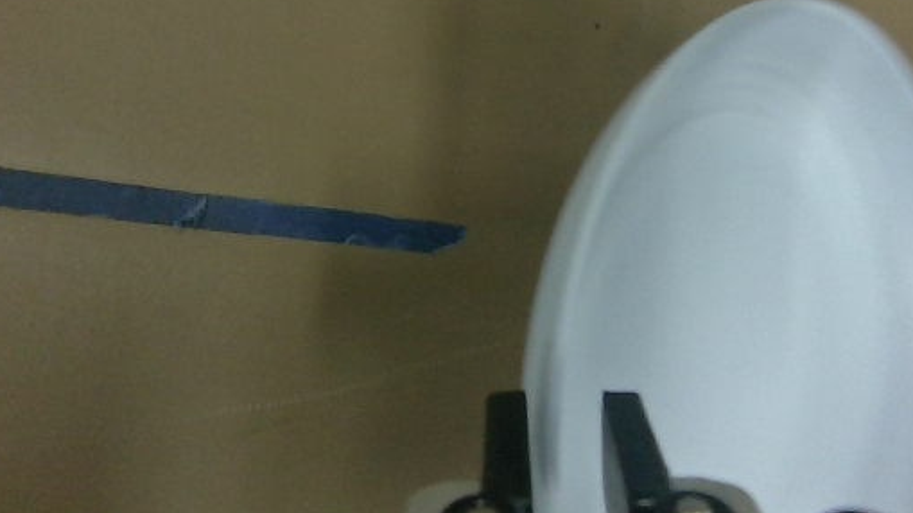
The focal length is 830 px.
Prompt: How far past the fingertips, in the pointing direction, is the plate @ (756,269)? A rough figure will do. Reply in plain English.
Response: 3 in along the approach axis.

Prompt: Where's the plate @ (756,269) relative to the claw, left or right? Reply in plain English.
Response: Right, judging by the image.

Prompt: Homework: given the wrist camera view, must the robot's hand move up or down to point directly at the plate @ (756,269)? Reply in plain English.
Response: Move the hand up.

